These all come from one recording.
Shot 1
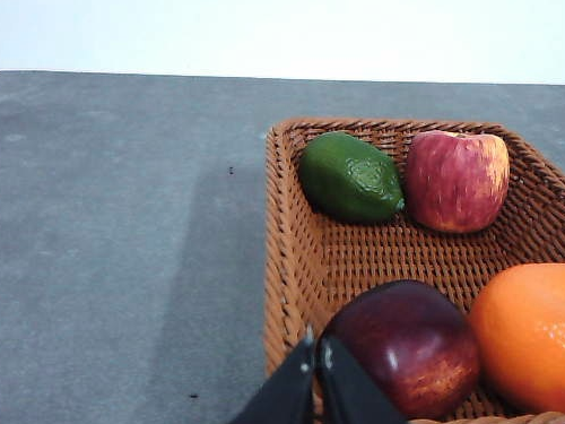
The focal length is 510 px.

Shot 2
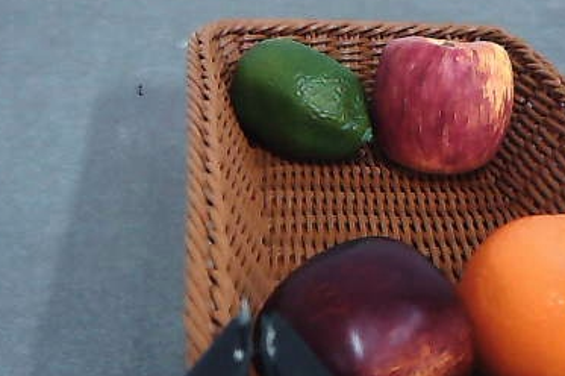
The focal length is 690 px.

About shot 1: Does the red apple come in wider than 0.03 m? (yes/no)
yes

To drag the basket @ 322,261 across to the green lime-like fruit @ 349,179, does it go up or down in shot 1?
up

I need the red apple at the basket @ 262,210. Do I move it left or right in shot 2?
left

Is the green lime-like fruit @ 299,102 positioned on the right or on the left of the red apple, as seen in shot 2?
left

